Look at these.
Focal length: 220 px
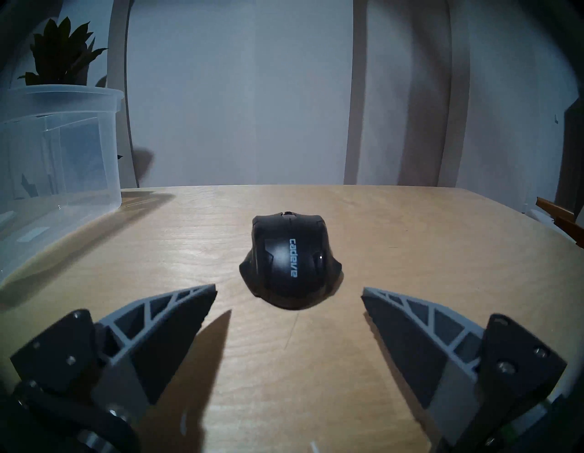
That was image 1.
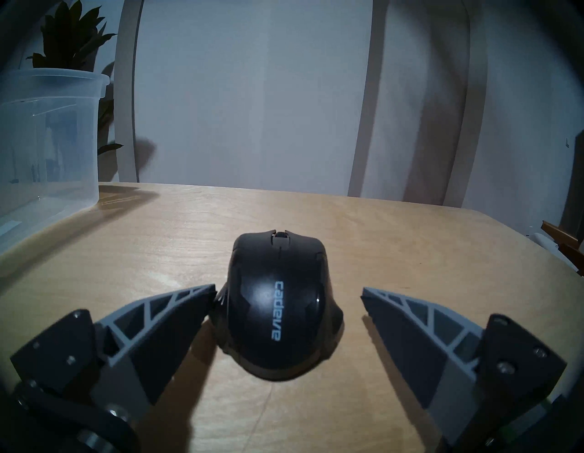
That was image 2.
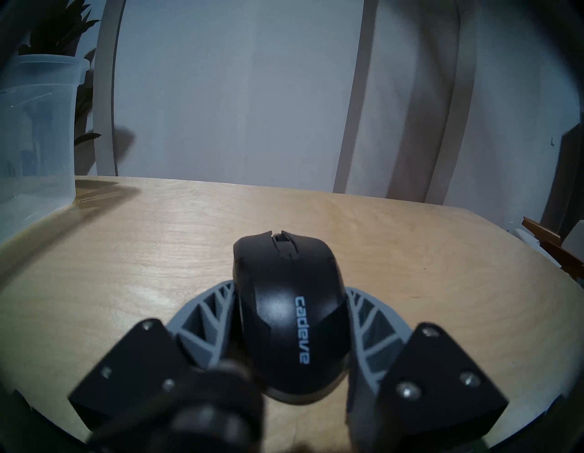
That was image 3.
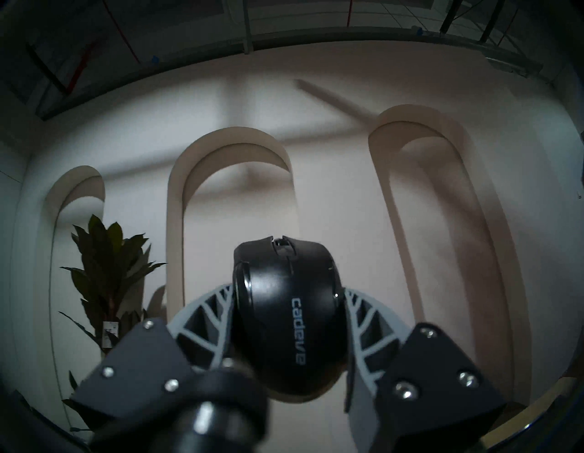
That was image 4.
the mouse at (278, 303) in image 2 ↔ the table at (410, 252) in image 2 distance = 7.0 in
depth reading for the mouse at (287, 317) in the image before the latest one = 3.4 in
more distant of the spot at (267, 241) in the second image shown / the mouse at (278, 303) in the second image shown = the spot at (267, 241) in the second image shown
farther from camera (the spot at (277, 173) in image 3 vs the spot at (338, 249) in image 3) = the spot at (277, 173) in image 3
